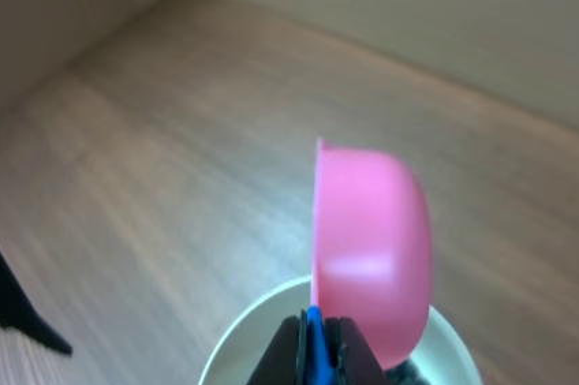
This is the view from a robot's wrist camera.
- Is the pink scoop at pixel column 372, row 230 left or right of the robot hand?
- Right.
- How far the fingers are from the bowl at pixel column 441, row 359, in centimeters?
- 20.6cm.
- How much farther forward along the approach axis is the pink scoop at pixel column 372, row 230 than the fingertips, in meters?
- 0.035m.
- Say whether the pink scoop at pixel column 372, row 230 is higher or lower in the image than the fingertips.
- Higher.
